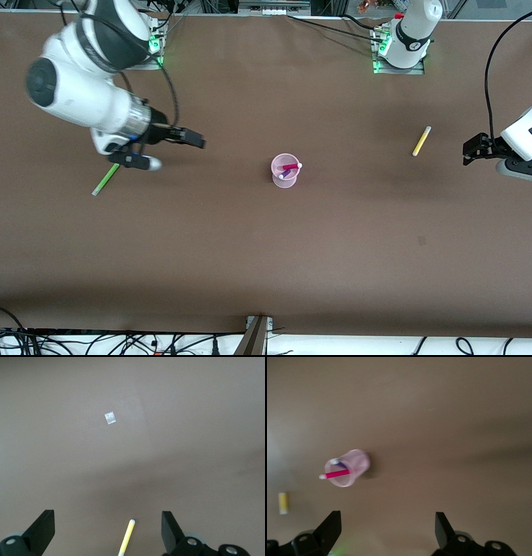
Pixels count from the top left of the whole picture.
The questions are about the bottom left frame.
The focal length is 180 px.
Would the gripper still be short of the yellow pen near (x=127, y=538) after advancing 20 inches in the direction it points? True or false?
false
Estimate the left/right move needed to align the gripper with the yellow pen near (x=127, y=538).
30 millimetres to the right, roughly.
